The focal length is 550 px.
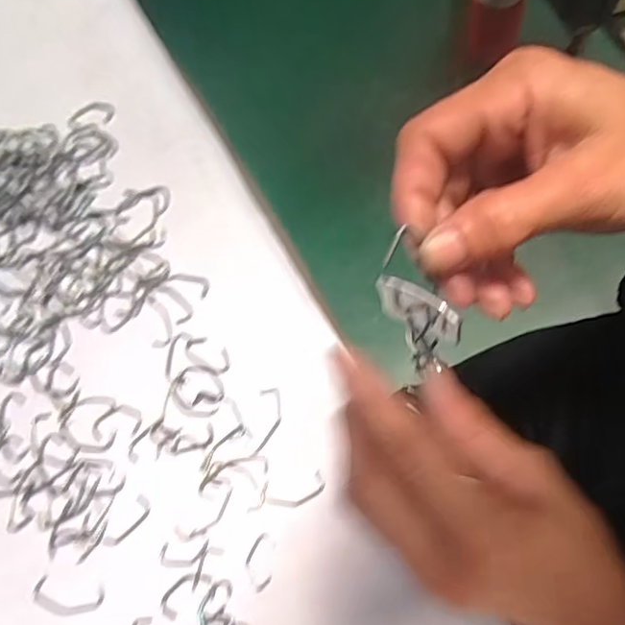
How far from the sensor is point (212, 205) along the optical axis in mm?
408

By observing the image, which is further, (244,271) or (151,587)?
(244,271)

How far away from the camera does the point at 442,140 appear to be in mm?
189

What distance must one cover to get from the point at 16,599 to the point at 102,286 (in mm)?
195

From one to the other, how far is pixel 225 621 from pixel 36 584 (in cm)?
11.1

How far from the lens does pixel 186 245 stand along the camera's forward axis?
1.301 feet

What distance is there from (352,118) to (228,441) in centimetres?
118.1

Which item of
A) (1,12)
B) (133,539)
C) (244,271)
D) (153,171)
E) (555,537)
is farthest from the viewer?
(1,12)

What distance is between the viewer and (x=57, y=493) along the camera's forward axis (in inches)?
13.34

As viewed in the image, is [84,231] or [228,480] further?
[84,231]

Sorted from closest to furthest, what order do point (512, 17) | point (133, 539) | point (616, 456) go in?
point (616, 456) → point (133, 539) → point (512, 17)

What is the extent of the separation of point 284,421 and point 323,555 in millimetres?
83

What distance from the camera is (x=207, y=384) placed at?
35.3cm

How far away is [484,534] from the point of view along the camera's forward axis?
15.8 cm

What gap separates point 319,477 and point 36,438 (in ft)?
0.568

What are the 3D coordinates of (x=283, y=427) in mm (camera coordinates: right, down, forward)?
(-17, 72, 336)

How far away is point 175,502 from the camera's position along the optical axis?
1.074 ft

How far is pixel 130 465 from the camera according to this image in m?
0.340

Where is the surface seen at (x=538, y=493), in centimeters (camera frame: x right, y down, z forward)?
(7.9, 6.4, 17.6)

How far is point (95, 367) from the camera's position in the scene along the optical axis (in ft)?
1.214

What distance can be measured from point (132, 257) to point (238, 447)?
0.490 ft

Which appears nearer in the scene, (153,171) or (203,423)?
(203,423)

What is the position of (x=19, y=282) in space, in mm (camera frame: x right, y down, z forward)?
(-187, -14, 402)
